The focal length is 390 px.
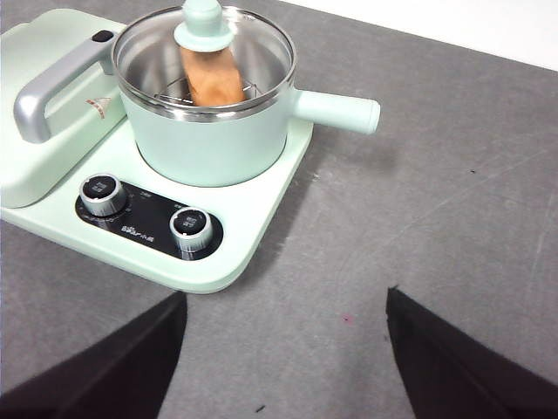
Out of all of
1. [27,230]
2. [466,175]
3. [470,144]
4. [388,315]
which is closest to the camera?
[388,315]

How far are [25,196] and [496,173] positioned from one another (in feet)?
1.63

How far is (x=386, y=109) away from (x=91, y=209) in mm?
391

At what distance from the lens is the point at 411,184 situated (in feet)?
1.51

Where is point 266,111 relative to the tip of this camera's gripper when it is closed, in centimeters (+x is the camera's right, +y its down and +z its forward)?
(-1.7, -10.9, 20.0)

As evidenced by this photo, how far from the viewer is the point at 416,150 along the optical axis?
497 millimetres

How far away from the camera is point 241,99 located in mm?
356

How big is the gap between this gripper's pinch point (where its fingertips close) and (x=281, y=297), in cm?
24.9

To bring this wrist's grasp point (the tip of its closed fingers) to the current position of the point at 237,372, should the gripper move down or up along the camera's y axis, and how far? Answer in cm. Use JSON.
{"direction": "down", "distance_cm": 10.5}

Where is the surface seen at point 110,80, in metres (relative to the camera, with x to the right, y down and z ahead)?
(-0.175, -0.127, 0.393)

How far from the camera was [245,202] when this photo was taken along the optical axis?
36.1 cm

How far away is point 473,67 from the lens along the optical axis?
61.6 centimetres

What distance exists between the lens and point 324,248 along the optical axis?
1.317 ft

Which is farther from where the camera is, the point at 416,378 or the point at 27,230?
the point at 27,230

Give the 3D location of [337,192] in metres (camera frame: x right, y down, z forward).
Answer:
(0.059, -0.018, 0.447)

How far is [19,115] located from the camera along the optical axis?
1.059ft

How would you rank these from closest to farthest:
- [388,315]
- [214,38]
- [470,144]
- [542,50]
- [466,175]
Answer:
[388,315], [214,38], [466,175], [470,144], [542,50]

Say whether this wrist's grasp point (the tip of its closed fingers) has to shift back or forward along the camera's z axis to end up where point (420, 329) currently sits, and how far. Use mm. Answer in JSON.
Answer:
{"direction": "back", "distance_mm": 28}

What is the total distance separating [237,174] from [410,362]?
0.28 m

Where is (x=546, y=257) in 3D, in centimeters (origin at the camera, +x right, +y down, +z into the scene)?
(27.2, 5.2, 41.3)

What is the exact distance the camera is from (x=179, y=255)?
0.32 meters

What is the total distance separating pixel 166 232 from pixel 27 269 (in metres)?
0.14

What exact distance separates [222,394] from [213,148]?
0.20m

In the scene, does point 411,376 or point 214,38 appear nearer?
point 411,376

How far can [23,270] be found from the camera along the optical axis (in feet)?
1.19

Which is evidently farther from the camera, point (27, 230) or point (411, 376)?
point (27, 230)

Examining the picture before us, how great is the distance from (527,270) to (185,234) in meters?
0.34
